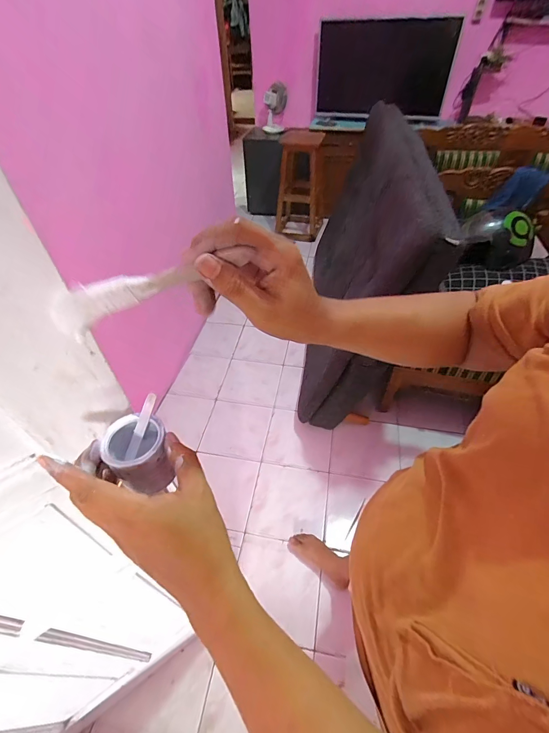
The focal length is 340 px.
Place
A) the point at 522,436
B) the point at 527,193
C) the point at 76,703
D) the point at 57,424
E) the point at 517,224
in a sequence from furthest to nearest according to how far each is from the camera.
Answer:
the point at 527,193 → the point at 517,224 → the point at 76,703 → the point at 57,424 → the point at 522,436

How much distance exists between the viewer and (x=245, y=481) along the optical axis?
5.023 ft

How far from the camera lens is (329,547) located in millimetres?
1319

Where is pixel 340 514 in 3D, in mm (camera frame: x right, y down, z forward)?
(273, 610, 1412)

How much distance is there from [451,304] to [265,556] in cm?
127.1

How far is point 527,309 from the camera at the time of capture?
1.060ft

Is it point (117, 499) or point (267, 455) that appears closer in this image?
point (117, 499)

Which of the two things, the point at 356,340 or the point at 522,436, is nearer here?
the point at 522,436

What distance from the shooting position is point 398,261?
1609mm

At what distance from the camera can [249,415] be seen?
1766 millimetres

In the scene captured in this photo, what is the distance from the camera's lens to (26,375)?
282 millimetres

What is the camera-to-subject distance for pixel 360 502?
4.699 ft

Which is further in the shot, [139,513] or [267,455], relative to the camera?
[267,455]

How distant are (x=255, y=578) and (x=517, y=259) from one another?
5.236ft

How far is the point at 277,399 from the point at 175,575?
4.700 feet

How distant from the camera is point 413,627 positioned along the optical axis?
275 millimetres

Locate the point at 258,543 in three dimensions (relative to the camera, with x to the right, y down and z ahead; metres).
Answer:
(-0.065, 0.701, 1.355)

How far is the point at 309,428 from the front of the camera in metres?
1.63

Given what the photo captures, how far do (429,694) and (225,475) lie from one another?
1.38 meters

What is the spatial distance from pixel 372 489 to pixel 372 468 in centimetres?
10.1

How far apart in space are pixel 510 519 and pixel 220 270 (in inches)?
10.56

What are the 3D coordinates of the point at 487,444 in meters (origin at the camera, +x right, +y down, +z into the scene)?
(0.170, 0.062, 0.274)

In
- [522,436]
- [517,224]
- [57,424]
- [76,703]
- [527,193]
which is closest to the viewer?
[522,436]
